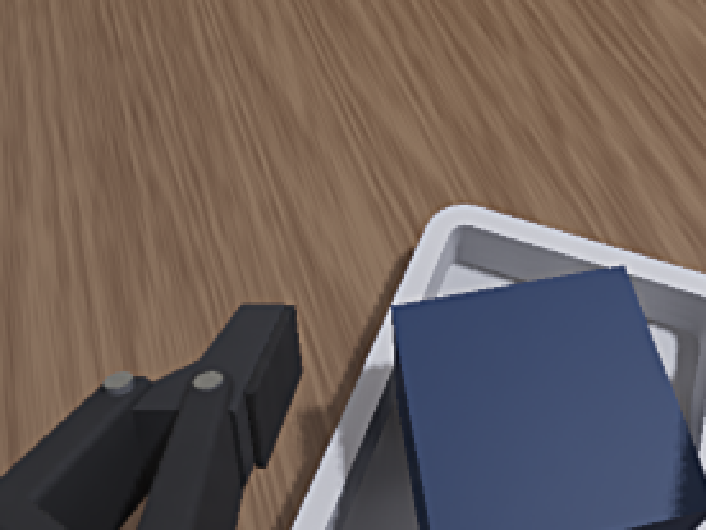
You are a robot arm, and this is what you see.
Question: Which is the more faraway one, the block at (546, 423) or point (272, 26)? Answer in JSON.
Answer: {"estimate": "point (272, 26)"}

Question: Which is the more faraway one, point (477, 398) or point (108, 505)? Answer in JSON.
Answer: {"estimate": "point (477, 398)"}

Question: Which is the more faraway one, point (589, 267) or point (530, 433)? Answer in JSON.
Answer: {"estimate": "point (589, 267)"}

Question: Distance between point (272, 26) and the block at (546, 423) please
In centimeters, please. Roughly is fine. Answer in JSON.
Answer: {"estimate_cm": 23}

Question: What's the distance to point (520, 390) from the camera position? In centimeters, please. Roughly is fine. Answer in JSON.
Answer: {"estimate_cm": 19}

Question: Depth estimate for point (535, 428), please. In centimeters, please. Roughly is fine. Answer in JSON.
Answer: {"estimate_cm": 19}

